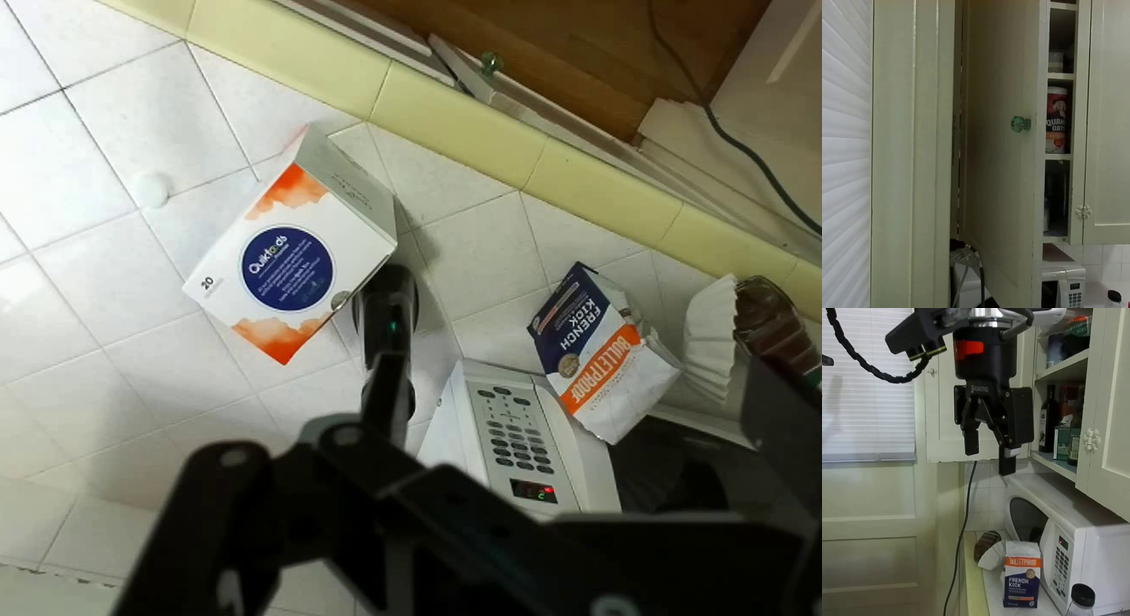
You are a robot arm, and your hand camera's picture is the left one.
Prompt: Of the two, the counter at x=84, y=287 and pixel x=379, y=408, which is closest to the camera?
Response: pixel x=379, y=408

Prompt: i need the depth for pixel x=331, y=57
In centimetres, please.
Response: roughly 50.0 centimetres

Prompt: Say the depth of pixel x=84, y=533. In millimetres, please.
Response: roughly 673 millimetres

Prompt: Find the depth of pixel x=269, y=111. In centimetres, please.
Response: roughly 51.5 centimetres

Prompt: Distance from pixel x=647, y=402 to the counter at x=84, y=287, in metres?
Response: roughly 0.493 metres

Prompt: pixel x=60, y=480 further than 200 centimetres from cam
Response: no

